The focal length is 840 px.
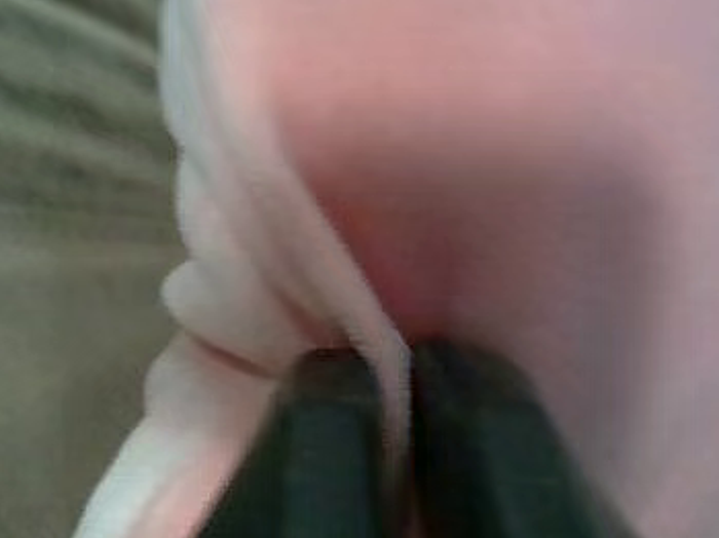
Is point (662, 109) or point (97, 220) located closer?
point (662, 109)

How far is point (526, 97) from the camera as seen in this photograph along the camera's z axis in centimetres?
9.1

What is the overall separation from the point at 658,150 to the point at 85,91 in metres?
0.226

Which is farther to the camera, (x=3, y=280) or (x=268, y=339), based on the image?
(x=3, y=280)

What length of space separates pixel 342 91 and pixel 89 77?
219 millimetres

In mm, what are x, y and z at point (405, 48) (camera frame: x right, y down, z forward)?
(5, -23, 88)

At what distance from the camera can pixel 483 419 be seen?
2.96 inches

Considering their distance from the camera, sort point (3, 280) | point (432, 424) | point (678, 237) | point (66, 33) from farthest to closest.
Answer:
point (66, 33) → point (3, 280) → point (678, 237) → point (432, 424)

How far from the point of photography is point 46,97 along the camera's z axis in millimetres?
266

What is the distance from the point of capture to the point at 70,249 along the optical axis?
24.7 cm

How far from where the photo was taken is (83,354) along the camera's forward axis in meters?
0.219

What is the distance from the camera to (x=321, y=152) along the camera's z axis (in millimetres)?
89

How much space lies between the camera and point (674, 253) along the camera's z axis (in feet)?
0.329

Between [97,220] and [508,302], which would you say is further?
[97,220]

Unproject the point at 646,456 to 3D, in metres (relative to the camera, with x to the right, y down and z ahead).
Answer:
(0.037, 0.024, 0.109)

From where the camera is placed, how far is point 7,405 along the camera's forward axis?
19.1 centimetres

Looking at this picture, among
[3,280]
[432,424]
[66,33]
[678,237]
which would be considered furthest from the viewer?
[66,33]

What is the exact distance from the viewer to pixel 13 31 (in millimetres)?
266

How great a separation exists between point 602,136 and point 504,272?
18 mm

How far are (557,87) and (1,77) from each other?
8.48 inches

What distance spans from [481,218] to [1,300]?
166mm

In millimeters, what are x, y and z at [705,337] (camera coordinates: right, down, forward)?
(43, 9, 106)

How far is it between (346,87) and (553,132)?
0.91 inches
